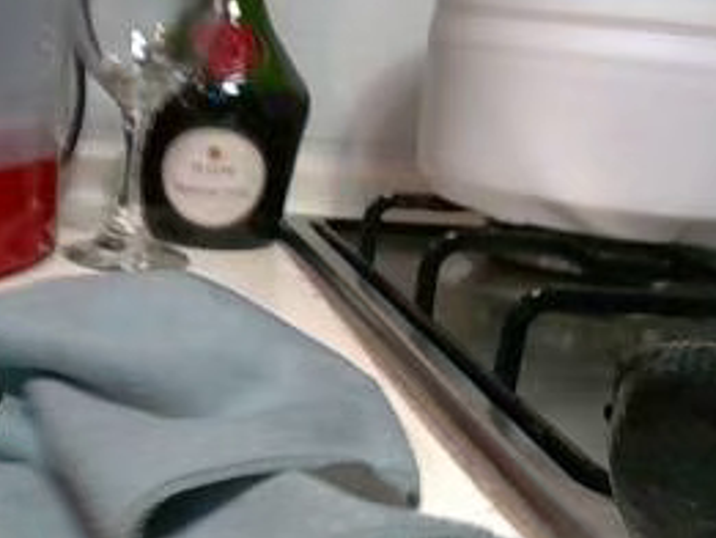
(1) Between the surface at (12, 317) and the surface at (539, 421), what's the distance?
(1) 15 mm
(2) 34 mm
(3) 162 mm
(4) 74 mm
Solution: (3)
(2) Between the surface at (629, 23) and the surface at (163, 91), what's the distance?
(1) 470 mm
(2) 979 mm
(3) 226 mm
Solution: (3)
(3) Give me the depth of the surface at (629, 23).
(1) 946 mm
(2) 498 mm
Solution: (2)
